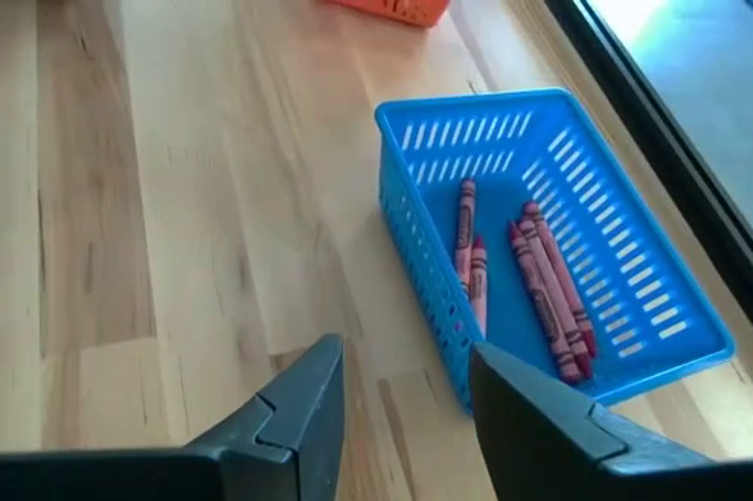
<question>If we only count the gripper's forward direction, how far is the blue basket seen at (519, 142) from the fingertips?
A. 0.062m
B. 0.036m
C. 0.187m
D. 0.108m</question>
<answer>C. 0.187m</answer>
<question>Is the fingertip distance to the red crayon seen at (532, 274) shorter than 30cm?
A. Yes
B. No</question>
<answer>A. Yes</answer>
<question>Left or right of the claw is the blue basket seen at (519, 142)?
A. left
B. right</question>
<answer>B. right</answer>
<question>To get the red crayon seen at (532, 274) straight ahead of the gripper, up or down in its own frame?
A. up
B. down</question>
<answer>B. down</answer>
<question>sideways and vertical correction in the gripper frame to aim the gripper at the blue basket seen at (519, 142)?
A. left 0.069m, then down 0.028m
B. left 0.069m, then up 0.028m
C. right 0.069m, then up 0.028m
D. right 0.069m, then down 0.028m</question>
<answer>C. right 0.069m, then up 0.028m</answer>
